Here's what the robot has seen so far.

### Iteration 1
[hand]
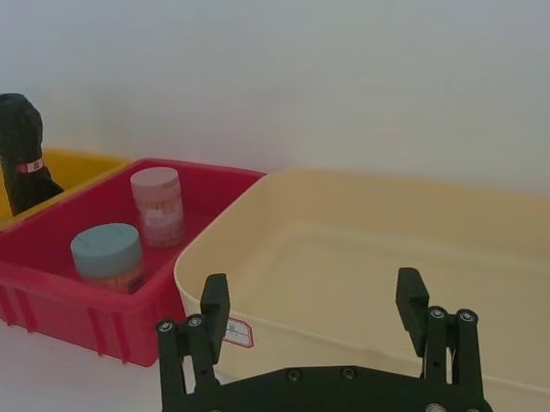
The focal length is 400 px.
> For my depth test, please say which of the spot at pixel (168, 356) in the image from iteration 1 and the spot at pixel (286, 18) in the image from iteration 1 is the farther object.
The spot at pixel (286, 18) in the image from iteration 1.

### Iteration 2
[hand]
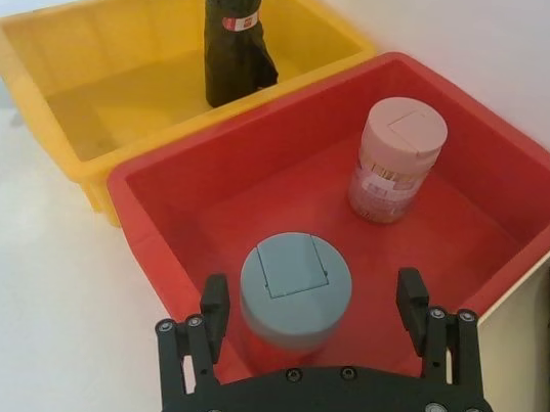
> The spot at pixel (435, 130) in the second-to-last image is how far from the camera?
Approx. 15.7 inches.
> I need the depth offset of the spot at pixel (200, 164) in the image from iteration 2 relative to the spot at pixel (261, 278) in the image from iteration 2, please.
Approx. 3.0 inches.

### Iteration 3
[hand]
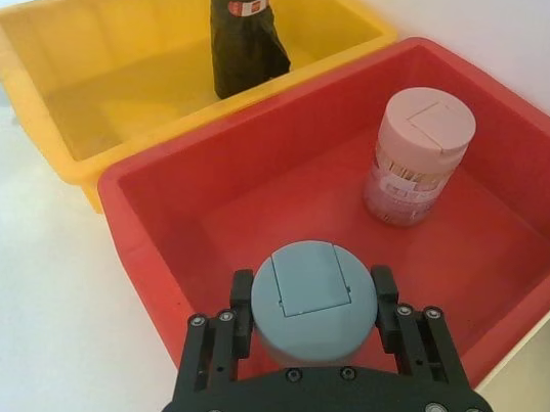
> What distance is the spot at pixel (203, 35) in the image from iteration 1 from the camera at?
Approx. 17.3 inches.
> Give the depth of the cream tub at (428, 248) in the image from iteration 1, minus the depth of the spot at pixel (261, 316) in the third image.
10.9 inches.
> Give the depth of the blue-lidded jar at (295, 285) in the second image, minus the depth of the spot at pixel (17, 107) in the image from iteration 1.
-9.6 inches.
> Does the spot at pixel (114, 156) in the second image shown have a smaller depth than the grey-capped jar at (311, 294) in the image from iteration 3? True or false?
False.
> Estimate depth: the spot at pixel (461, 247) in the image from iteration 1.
Approx. 16.6 inches.
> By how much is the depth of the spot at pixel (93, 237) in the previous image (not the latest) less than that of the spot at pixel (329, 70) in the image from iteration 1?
5.1 inches.
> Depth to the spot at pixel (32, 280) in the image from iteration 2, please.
Approx. 10.4 inches.
